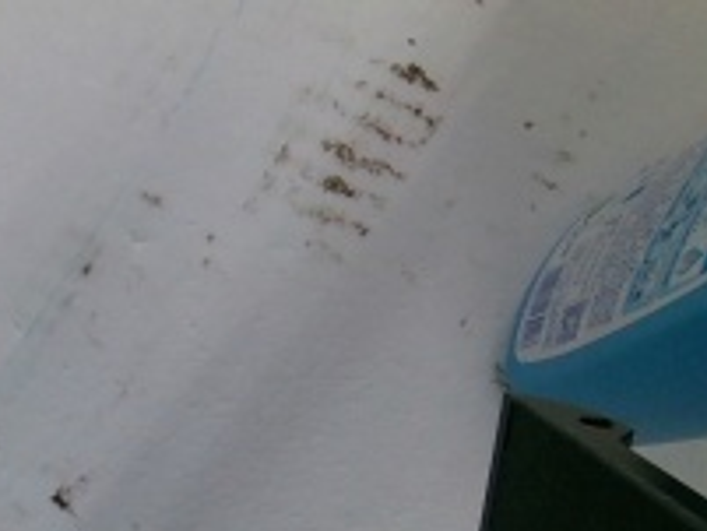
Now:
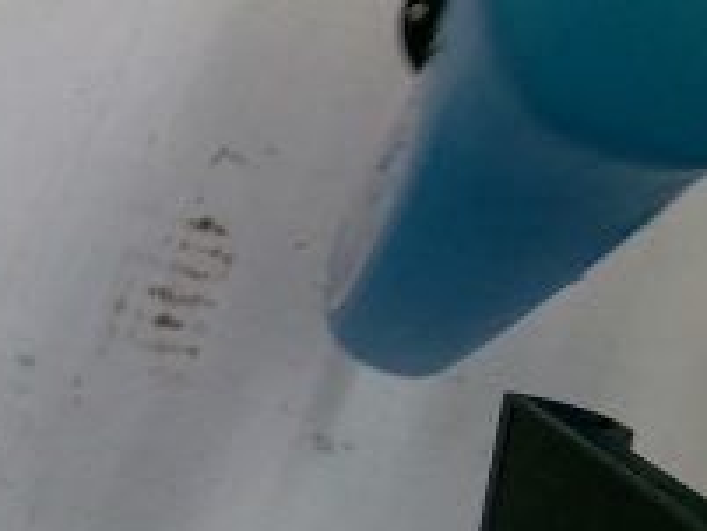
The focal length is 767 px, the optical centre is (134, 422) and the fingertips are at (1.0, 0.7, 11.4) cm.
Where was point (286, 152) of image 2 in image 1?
[537, 3]
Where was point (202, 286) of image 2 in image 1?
[391, 151]
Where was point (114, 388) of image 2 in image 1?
[254, 255]
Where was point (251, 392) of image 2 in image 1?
[425, 294]
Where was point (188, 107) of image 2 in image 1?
out of view
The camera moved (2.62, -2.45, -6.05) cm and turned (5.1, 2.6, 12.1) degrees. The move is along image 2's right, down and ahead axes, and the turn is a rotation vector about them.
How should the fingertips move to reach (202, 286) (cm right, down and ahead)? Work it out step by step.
Match in image 1: (391, 151)
Lens distortion: small
Without the rotation = (391, 151) rotated by (-5.1, -2.6, -12.1) degrees = (294, 186)
Parallax in y = 186 - 286 = -100 px
Pixels from centre = 186 - 422 = -236 px
Depth = (focal length * move down - pixels from centre * move ahead) / parallax = (767 * (-2.45) - (-236) * (-6.05)) / (-100) = (-1879.15 - 1427.8) / (-100) = -3306.95 / (-100) = 33.1 cm
Right of the camera = (x - centre x) * depth / focal length = (202 - 134) * 33.1 / 767 = 2.9 cm
Down from the camera = (y - centre y) * depth / focal length = (286 - 422) * 33.1 / 767 = -5.9 cm
From the fingertips = (right, down, depth) - fingertips = (2.9, -5.9, 33.1) - (1.0, 0.7, 11.4) = (1.9, -6.6, 21.7) cm
Between the fingers? no
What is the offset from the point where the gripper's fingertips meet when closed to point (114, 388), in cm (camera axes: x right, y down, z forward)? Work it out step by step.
Match in image 1: (254, 255)
Lens distortion: small
Without the rotation = (254, 255) rotated by (-5.1, -2.6, -12.1) degrees = (187, 308)
Parallax in y = 308 - 388 = -80 px
Pixels from centre = 308 - 422 = -114 px
Depth = (focal length * move down - pixels from centre * move ahead) / parallax = (767 * (-2.45) - (-114) * (-6.05)) / (-80) = (-1879.15 - 689.7) / (-80) = -2568.85 / (-80) = 32.1 cm
Right of the camera = (x - centre x) * depth / focal length = (114 - 134) * 32.1 / 767 = -0.8 cm
Down from the camera = (y - centre y) * depth / focal length = (388 - 422) * 32.1 / 767 = -1.4 cm
From the fingertips = (right, down, depth) - fingertips = (-0.8, -1.4, 32.1) - (1.0, 0.7, 11.4) = (-1.8, -2.1, 20.7) cm
Between the fingers? no
